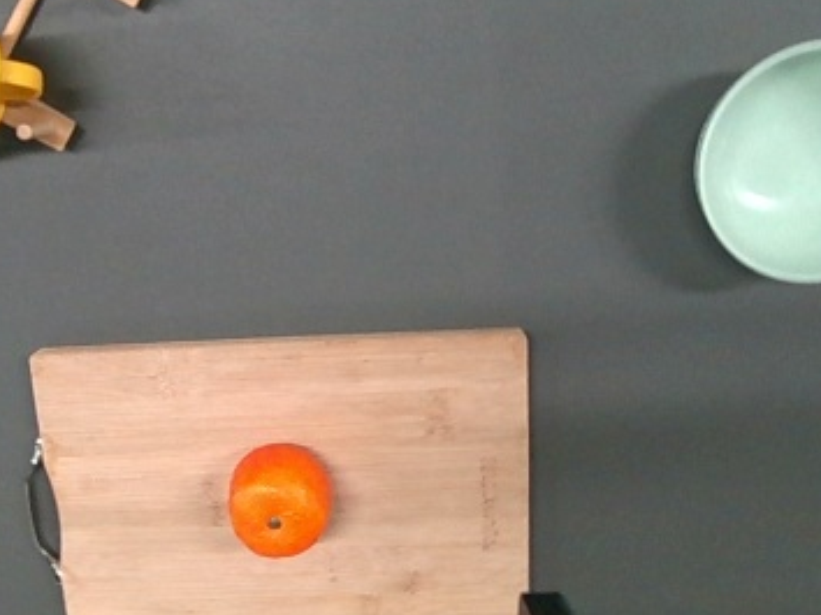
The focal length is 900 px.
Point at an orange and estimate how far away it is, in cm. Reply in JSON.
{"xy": [281, 500], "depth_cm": 55.7}
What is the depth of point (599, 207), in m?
0.564
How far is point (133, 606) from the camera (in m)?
0.645
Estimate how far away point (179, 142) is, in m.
0.573
